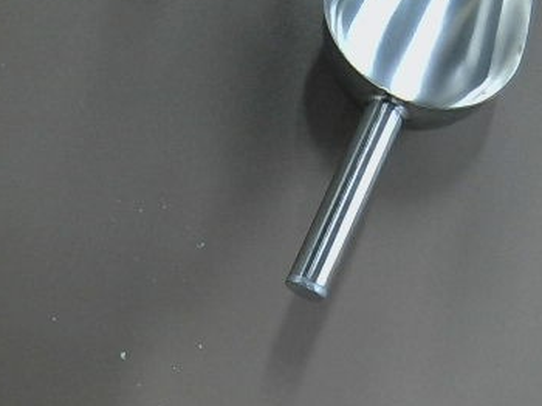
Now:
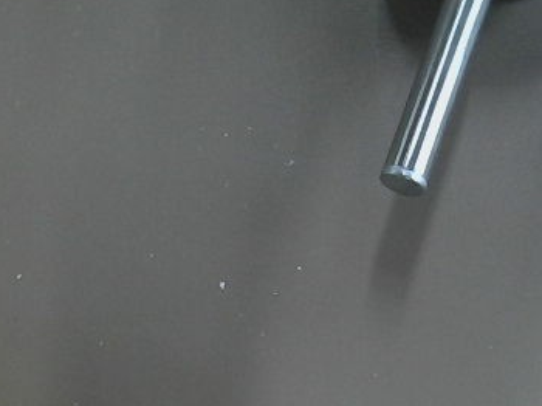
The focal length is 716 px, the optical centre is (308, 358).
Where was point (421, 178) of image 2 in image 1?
[322, 289]
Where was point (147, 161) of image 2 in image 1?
[59, 227]
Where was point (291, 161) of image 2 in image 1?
[202, 244]
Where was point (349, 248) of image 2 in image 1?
[249, 333]
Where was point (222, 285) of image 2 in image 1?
[122, 355]
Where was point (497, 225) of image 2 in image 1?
[387, 326]
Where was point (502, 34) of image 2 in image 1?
[407, 153]
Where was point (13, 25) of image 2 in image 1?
out of view
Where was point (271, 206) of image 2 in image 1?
[179, 285]
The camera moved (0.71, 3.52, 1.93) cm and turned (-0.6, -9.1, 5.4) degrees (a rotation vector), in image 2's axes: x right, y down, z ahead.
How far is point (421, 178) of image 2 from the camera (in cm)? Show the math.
In image 1: (322, 289)
Lens distortion: small
With the camera's turn undone = (322, 289) rotated by (0.6, 9.1, -5.4) degrees = (430, 274)
Parallax in y = 274 - 178 = 96 px
Pixels from centre = 274 - 358 = -84 px
Depth = (focal length × move down - pixels from centre × move ahead) / parallax = (716 × 3.52 - (-84) × 1.93) / 96 = (2520.32 - (-162.12)) / 96 = 2682.44 / 96 = 27.9 cm
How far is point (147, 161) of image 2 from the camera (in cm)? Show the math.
In image 1: (59, 227)
Lens distortion: small
With the camera's turn undone = (59, 227) rotated by (0.6, 9.1, -5.4) degrees = (169, 243)
Parallax in y = 243 - 161 = 82 px
Pixels from centre = 243 - 358 = -115 px
Depth = (focal length × move down - pixels from centre × move ahead) / parallax = (716 × 3.52 - (-115) × 1.93) / 82 = (2520.32 - (-221.95)) / 82 = 2742.27 / 82 = 33.4 cm
